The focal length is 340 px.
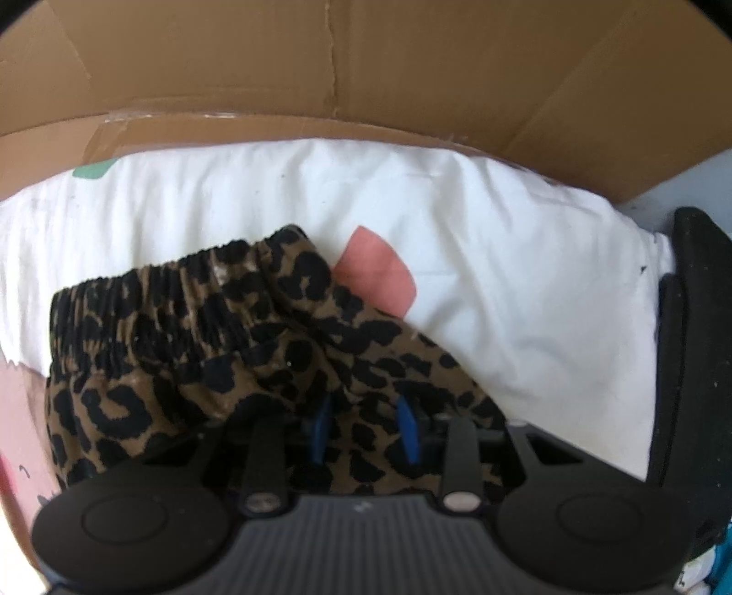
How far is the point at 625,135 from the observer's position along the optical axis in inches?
5.33

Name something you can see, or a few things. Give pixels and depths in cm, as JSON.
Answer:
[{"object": "elastic waistband", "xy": [174, 302], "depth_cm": 13.2}]

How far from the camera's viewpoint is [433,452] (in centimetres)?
8.7

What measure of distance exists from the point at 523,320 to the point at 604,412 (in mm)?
79

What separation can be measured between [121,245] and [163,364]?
83 millimetres

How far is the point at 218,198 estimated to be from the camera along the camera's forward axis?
6.26 inches

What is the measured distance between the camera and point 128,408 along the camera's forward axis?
10.4cm

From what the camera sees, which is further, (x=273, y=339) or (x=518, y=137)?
(x=518, y=137)

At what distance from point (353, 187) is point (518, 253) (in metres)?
0.091

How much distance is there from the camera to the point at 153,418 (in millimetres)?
105

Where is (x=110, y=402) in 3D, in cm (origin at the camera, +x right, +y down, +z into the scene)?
(-9.8, 3.2, 10.3)

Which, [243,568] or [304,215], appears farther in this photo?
[304,215]

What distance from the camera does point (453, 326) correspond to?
0.157 meters

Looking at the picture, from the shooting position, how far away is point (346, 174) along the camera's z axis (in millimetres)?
165

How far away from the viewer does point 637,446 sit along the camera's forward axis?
0.489 ft

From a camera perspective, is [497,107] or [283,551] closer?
[283,551]

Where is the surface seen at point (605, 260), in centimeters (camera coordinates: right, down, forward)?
(13.9, -3.4, 15.6)

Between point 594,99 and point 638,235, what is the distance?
0.088 m
